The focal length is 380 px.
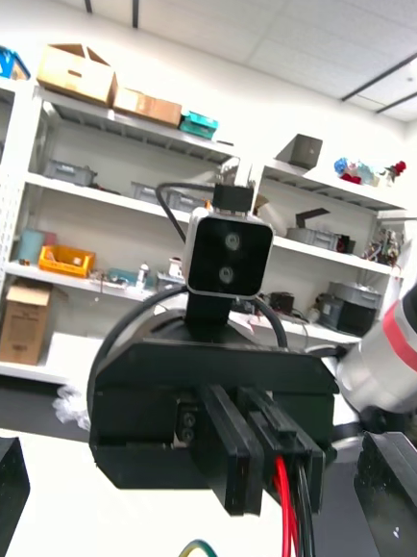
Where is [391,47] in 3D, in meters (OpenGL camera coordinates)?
(1.208, 1.526, -2.476)

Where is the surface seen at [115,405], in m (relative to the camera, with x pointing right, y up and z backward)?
(-0.042, -0.058, -0.171)

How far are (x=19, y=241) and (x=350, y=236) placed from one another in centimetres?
255.8

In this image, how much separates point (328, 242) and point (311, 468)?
2.91m

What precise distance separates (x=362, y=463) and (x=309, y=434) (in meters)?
0.09

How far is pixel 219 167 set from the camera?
9.472 ft

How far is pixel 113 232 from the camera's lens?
9.001 ft

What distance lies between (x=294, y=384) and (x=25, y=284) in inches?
103.28

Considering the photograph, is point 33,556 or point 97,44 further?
point 97,44

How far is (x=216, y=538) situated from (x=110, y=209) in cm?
235.7

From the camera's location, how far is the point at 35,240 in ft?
8.10

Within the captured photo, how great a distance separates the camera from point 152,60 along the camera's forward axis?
2.78 meters

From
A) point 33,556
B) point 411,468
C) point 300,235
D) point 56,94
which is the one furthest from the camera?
point 300,235

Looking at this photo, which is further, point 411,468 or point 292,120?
point 292,120

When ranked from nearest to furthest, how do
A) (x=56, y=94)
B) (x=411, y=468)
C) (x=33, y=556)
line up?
(x=411, y=468) → (x=33, y=556) → (x=56, y=94)

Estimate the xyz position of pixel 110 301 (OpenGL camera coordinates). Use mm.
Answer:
(-712, -168, -2744)

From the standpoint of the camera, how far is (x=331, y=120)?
122.43 inches

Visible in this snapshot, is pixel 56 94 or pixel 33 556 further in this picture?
pixel 56 94

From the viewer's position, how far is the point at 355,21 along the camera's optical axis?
2.31m

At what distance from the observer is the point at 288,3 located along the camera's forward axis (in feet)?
7.44

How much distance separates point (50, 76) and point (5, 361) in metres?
1.77

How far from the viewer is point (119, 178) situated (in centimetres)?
273.4

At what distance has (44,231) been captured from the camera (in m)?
2.65
